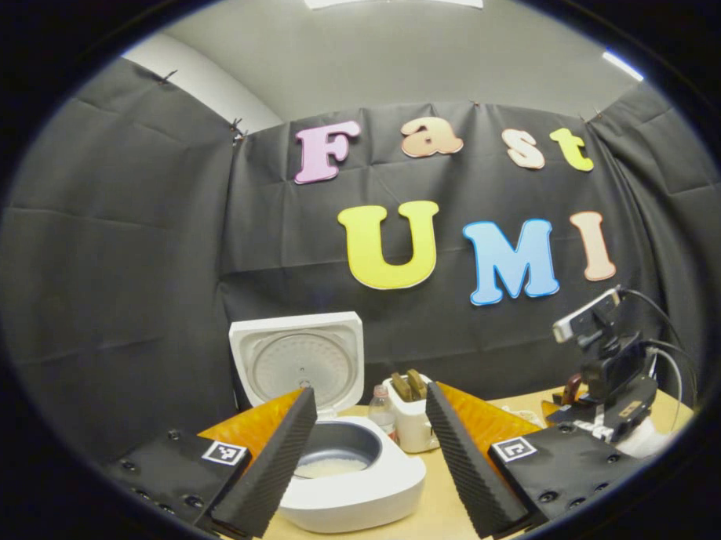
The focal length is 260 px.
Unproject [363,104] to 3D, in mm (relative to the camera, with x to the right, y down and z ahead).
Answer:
(21, -2004, 2123)

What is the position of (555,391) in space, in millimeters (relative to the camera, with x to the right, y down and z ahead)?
(681, 479, 573)

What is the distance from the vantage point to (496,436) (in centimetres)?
7.0

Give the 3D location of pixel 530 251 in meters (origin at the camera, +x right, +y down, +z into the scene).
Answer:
(0.639, -0.081, 0.784)

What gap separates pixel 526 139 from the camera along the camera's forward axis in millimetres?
820

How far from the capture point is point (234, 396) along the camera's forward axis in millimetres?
836

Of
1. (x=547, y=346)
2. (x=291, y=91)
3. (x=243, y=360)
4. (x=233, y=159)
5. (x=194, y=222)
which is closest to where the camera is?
(x=243, y=360)

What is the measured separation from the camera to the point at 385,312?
86.5 centimetres

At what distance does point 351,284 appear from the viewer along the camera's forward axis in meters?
0.893

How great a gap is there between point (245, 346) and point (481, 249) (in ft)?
2.658

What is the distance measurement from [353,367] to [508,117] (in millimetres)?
1363

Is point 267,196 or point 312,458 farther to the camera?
point 267,196

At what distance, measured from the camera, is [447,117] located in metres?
0.913

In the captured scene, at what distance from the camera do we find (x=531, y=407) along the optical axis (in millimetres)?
534

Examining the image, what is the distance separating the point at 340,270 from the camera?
90.3 centimetres

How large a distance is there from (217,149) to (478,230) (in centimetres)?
123.0

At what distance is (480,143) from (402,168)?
38.8 cm

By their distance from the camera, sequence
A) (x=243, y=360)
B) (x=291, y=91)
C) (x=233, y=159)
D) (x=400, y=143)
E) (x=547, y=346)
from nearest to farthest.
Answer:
(x=243, y=360) → (x=547, y=346) → (x=400, y=143) → (x=233, y=159) → (x=291, y=91)

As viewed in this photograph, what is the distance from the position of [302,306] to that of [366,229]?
15.85 inches

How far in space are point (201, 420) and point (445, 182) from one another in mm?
1385

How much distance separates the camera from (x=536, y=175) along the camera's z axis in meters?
0.805

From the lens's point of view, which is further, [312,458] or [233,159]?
[233,159]

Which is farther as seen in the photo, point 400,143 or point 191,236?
point 400,143
